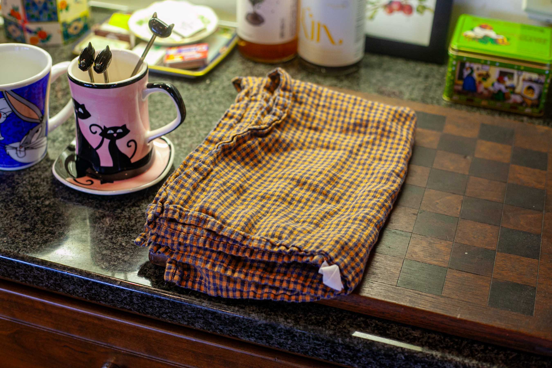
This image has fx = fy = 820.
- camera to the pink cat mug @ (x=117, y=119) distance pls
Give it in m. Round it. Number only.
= 0.82
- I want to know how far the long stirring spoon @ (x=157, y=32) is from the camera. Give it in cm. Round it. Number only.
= 83
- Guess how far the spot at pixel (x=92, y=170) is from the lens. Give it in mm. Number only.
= 875
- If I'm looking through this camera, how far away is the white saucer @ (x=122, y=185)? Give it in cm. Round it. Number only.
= 87
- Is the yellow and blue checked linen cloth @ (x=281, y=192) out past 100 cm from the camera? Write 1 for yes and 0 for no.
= 0
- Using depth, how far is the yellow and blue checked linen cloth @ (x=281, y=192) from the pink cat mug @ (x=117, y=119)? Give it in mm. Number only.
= 181
